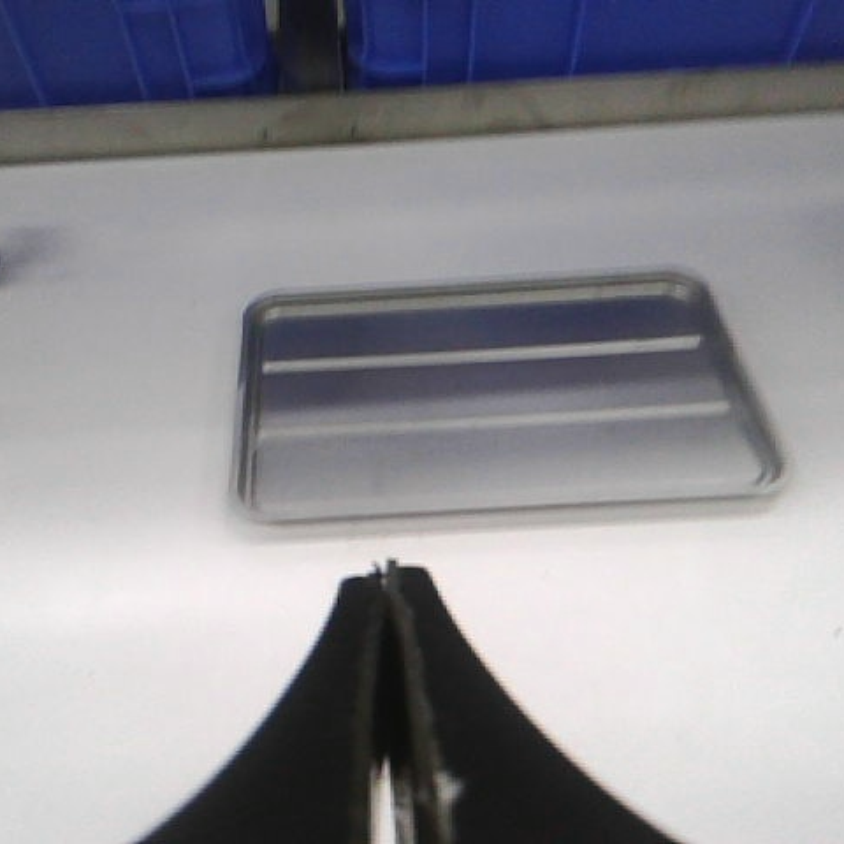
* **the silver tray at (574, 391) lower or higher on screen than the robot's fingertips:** higher
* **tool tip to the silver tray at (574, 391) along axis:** 29 centimetres
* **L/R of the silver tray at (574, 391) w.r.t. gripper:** right
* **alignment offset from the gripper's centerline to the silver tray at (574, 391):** right: 9 centimetres; down: 7 centimetres
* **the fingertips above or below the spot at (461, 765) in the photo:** above
